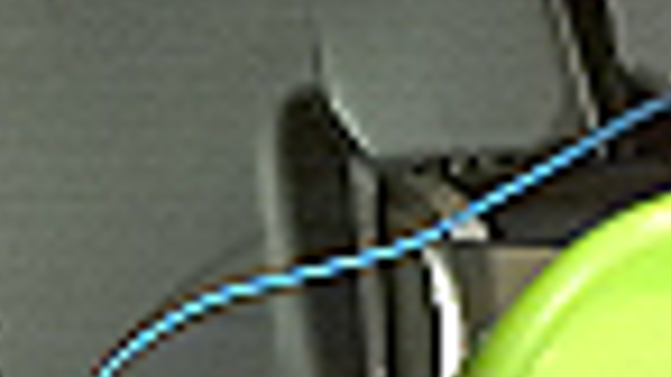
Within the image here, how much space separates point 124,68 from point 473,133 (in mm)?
206

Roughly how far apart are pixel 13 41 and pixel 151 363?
6.71 inches

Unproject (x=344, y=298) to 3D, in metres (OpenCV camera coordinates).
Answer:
(0.004, 0.053, 0.408)

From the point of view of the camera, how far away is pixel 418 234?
387 mm

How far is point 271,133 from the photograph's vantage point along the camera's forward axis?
1.370 feet

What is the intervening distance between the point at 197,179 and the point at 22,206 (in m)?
0.084

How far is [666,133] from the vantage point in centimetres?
53.9

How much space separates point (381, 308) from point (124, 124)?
15.3cm

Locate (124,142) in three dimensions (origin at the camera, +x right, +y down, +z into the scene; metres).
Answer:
(-0.104, -0.023, 0.400)

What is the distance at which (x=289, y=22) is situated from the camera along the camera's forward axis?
0.435 meters

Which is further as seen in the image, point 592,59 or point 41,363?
point 592,59

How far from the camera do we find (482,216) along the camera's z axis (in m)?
0.388

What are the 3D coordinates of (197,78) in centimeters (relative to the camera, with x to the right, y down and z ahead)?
(-7.0, -5.6, 41.5)

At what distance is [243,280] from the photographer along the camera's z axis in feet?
1.311

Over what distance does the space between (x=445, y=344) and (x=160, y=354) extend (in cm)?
12.9

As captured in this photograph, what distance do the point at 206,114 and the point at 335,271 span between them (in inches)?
3.94

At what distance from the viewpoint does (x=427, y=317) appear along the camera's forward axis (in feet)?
1.208

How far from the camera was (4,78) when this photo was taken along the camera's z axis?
1.281ft

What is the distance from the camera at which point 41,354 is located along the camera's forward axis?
0.372 meters
